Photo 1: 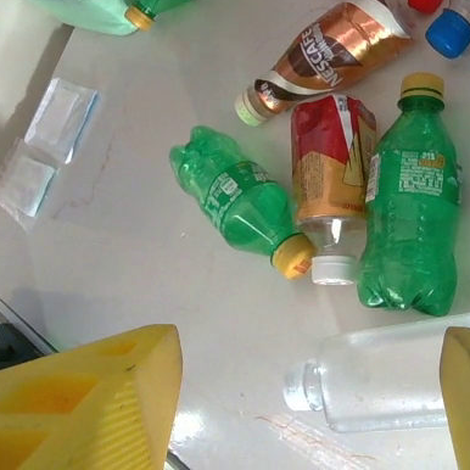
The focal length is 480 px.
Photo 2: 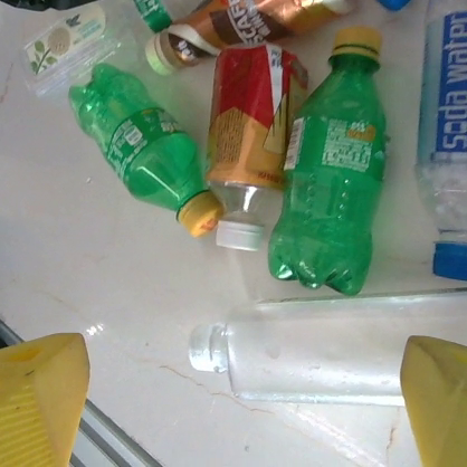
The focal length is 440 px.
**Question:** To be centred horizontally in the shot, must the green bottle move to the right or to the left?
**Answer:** Left

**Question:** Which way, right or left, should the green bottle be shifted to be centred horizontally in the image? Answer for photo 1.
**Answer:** Left

